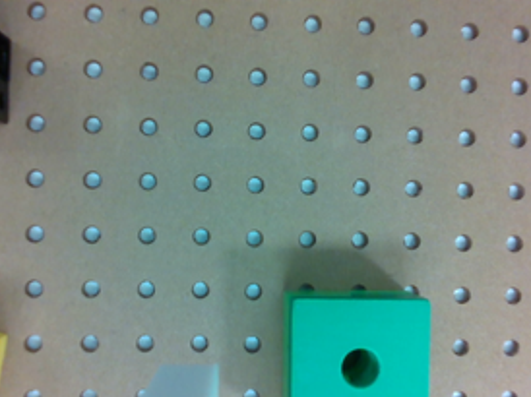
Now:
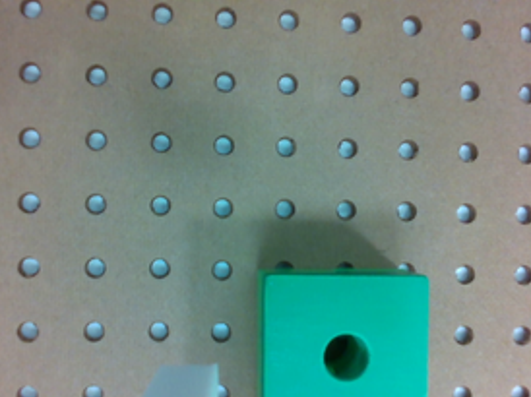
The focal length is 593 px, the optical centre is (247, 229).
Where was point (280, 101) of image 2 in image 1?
[303, 147]
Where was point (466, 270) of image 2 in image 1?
[462, 291]
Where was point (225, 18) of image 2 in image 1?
[257, 76]
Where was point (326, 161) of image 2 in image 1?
[343, 198]
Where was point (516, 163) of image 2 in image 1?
[507, 199]
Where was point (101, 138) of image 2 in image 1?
[152, 179]
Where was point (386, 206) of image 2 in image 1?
[394, 236]
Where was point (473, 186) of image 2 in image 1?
[469, 220]
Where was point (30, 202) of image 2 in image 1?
[91, 234]
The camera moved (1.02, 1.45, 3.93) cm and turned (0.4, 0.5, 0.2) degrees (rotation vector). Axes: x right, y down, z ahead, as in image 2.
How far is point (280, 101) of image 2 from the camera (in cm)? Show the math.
Same point in image 1: (303, 147)
Lens distortion: small
Corrected for the turn = (303, 147) rotated by (-0.4, -0.5, -0.2) degrees = (297, 151)
Shift in y = 151 - 101 = 50 px
Pixels from centre = 151 - 229 = -78 px
Depth = (focal length · move down - pixels from centre · move ahead) / shift = (593 · 1.45 - (-78) · 3.93) / 50 = (859.85 - (-306.54)) / 50 = 1166.39 / 50 = 23.3 cm
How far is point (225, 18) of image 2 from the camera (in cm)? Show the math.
Same point in image 1: (257, 76)
Lens distortion: small
Corrected for the turn = (257, 76) rotated by (-0.4, -0.5, -0.2) degrees = (251, 80)
Shift in y = 80 - 18 = 62 px
Pixels from centre = 80 - 229 = -149 px
Depth = (focal length · move down - pixels from centre · move ahead) / shift = (593 · 1.45 - (-149) · 3.93) / 62 = (859.85 - (-585.57)) / 62 = 1445.42 / 62 = 23.3 cm
